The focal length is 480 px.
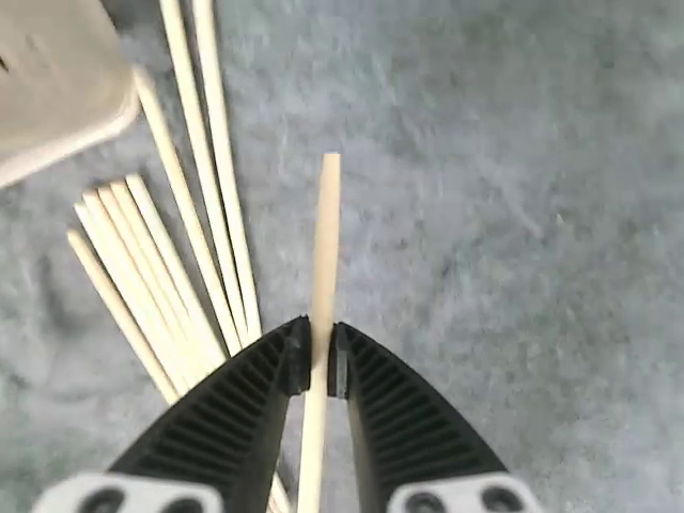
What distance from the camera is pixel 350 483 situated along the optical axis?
0.25 metres

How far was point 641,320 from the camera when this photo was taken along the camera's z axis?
20.7 centimetres

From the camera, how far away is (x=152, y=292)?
8.32 inches

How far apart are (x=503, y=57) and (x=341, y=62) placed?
57mm

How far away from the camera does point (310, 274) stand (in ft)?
0.67

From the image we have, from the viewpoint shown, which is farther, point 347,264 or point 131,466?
point 347,264

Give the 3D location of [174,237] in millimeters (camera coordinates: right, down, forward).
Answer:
(-74, -8, 203)

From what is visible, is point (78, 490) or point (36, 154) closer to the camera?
point (78, 490)

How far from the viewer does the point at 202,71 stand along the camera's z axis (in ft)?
0.58

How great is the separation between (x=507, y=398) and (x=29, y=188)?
0.739 ft

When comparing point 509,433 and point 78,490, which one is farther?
point 509,433

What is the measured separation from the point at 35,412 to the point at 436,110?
0.24 m

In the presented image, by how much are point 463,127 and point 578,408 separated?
14.2cm

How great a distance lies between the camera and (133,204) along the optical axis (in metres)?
0.20

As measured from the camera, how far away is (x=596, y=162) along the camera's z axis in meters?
0.18

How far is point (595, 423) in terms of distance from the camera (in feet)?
0.75

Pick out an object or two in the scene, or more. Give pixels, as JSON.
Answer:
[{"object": "single pale wooden chopstick", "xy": [326, 236]}]

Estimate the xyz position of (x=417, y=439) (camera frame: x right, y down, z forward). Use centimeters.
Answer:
(1.2, 3.4, 8.9)
